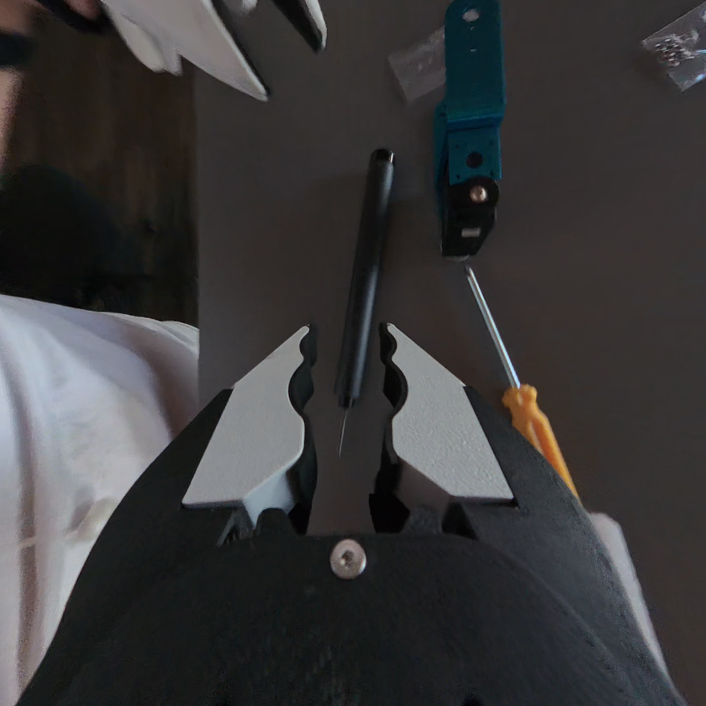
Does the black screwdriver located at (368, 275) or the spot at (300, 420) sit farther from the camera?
black screwdriver located at (368, 275)

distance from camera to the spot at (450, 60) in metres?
0.140

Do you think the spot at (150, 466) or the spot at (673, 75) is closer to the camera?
spot at (150, 466)

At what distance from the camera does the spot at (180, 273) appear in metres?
1.421

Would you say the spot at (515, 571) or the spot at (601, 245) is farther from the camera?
spot at (601, 245)

